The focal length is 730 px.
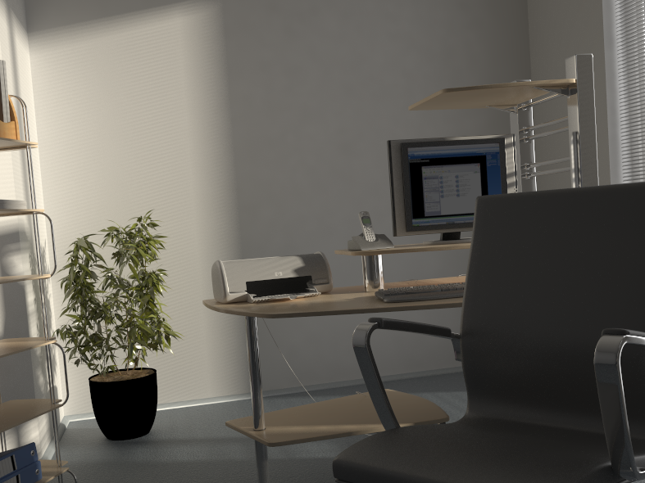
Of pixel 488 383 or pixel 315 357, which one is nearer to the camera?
pixel 488 383

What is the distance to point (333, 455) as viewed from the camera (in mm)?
3111

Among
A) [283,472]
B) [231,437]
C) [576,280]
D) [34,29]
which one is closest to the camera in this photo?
[576,280]

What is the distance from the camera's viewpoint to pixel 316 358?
4.40 meters

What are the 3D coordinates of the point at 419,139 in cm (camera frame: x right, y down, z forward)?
(38, -40, 284)

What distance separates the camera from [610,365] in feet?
3.87

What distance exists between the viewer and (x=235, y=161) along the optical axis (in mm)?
4285

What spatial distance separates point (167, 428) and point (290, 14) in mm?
2461

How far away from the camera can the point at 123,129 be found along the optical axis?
4.15 m

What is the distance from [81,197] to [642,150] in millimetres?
3083

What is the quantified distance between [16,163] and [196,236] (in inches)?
44.5

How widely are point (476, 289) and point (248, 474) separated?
62.8 inches

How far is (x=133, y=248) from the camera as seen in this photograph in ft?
11.9

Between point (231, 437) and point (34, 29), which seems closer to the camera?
point (231, 437)

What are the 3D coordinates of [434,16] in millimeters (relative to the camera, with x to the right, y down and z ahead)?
(698, -1395, 4541)

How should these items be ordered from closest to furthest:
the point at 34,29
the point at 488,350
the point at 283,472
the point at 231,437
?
1. the point at 488,350
2. the point at 283,472
3. the point at 231,437
4. the point at 34,29

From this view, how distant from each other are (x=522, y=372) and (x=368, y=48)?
3.15 metres

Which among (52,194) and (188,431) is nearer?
(188,431)

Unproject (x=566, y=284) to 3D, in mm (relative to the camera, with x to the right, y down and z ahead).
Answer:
(555, 98, 1627)

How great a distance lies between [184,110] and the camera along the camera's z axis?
13.9ft

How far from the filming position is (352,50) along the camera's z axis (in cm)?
443

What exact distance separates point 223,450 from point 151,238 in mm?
1224

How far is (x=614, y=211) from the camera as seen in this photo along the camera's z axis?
5.26 ft
